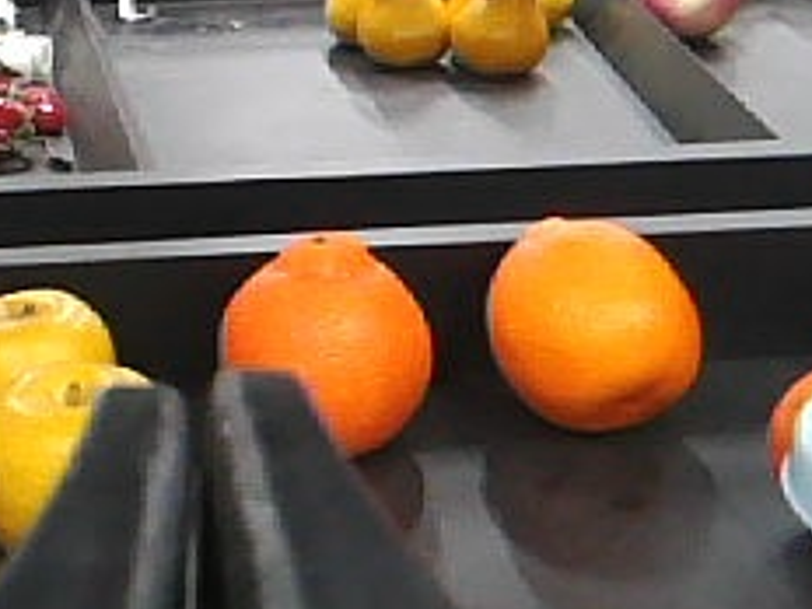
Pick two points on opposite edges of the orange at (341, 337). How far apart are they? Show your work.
Actual span ≈ 9.0 cm
Endpoints: (252, 274), (423, 396)
Span in the image = √((423 - 252)² + (396 - 274)²) = 210 px
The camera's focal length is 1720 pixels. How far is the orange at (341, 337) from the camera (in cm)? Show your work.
Depth = focal length · actual span / span in the image = 1720 · 9.0 / 210 = 73.7 cm
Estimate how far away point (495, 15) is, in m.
1.298
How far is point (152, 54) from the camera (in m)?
1.402
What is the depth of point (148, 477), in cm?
10.0
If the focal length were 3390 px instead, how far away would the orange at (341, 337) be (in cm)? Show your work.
Depth = focal length · actual span / span in the image = 3390 · 9.0 / 210 = 145.3 cm
